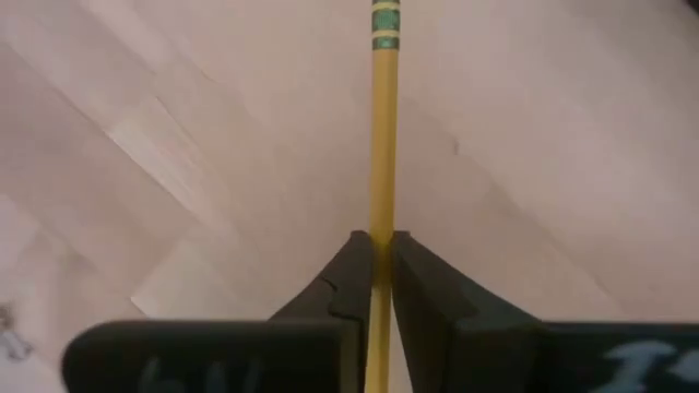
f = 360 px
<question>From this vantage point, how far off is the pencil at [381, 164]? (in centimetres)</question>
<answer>9.4 centimetres</answer>
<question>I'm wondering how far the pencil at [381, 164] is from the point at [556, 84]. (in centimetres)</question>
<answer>8.9 centimetres</answer>
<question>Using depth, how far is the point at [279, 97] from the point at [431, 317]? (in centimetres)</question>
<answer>10.5 centimetres</answer>
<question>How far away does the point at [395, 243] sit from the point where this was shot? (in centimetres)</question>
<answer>9.6 centimetres</answer>
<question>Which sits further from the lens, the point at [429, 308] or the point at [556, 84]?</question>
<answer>the point at [556, 84]</answer>
